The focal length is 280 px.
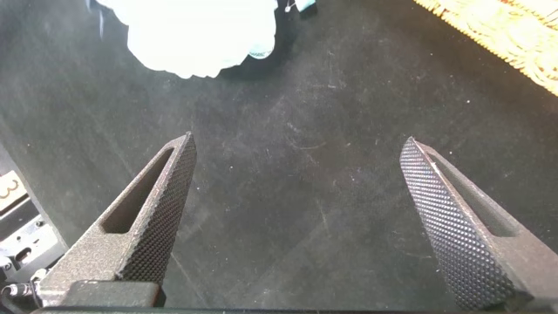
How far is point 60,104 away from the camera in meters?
0.371

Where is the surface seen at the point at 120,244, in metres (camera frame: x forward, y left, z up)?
(0.078, 0.043, -0.023)

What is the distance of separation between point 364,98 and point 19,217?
54.5cm

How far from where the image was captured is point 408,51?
0.228m

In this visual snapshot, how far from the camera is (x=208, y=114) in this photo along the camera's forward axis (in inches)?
11.53

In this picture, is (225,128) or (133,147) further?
(133,147)

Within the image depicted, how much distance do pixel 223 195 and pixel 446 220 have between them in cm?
21.9

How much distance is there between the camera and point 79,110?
0.358 m

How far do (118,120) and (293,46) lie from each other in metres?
0.225

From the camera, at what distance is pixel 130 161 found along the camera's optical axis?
1.076 feet

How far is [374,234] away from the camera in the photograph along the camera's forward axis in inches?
9.22

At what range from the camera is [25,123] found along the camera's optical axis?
15.51 inches

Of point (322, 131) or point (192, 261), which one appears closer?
point (322, 131)

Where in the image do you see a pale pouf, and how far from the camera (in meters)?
[201,35], 0.221 meters

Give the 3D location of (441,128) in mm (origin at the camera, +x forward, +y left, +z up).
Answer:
(219, -128, 24)

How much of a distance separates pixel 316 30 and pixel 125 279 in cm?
24.7

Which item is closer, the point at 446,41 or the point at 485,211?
the point at 485,211

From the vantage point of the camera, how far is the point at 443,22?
21.9 cm
